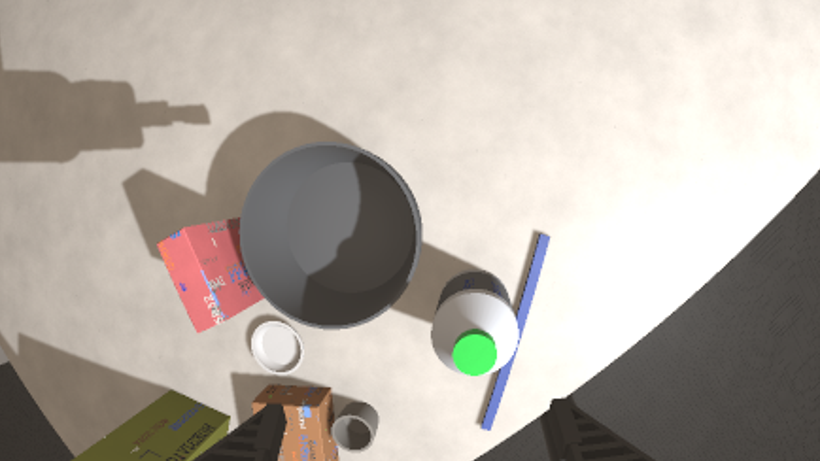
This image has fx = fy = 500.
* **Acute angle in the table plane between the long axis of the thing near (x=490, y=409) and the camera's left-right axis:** 76°
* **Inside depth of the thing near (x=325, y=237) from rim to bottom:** 3.0 inches
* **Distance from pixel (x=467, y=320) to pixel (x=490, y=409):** 6.7 inches
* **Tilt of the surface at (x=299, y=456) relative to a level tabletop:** 0°
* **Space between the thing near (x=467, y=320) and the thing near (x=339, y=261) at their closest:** 1.2 inches
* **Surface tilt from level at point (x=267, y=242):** 81°
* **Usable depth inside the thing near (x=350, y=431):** 1.3 inches
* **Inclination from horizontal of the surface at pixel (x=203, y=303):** 1°
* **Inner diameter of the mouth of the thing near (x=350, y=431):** 1.5 inches
